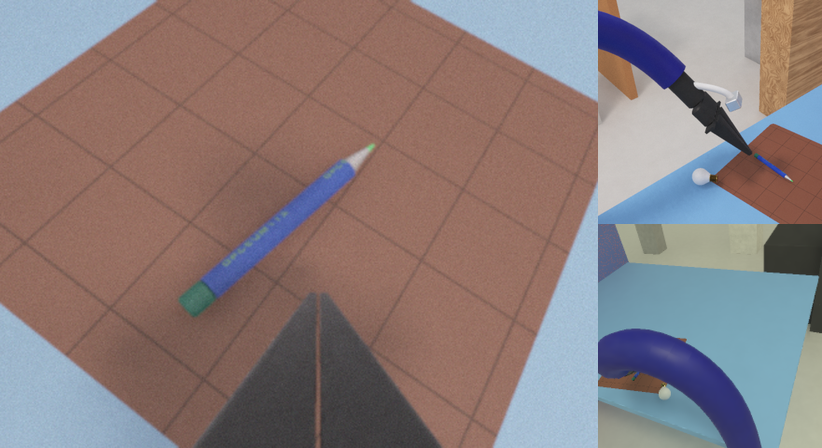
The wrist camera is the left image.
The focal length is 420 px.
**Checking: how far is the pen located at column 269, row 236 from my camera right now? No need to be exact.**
18 centimeters

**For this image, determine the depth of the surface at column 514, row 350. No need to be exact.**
17 centimeters

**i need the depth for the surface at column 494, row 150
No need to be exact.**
22 centimeters

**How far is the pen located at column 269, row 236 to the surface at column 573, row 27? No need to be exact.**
26 centimeters

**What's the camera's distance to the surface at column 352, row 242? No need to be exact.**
19 centimeters

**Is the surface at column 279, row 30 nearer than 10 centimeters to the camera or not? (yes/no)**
No

